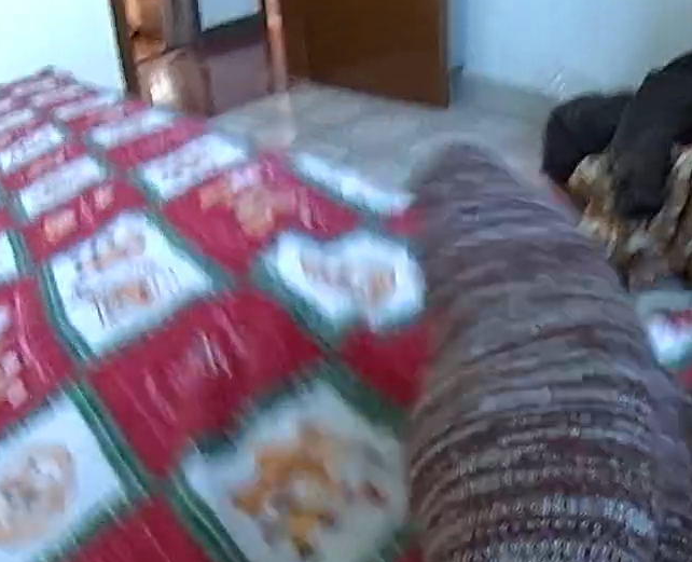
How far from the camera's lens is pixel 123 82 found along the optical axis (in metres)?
2.333

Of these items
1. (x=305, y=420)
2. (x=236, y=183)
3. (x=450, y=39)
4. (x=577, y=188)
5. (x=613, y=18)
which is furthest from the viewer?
(x=450, y=39)

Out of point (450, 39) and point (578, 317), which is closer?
point (578, 317)

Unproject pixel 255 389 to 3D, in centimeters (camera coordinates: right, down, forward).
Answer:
(-3.8, 4.3, 27.1)

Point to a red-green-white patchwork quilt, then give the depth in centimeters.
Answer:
(9,477), 26.7 centimeters

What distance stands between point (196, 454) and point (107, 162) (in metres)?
0.408

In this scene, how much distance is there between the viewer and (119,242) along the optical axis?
0.428m

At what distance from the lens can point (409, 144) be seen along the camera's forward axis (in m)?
2.098

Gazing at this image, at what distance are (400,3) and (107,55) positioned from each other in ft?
3.442

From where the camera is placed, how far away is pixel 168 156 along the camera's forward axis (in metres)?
0.549

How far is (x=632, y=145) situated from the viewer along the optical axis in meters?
1.284

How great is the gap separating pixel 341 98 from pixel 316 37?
1.049 feet

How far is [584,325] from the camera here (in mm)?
99

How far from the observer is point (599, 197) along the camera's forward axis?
1.314 m

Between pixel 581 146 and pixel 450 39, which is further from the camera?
pixel 450 39

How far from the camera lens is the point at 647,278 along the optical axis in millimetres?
1274

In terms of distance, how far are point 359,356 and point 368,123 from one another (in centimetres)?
213.4

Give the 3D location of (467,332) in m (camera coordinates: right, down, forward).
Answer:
(0.020, 0.009, 0.108)

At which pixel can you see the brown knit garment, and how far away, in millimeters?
(548, 498), 77 millimeters
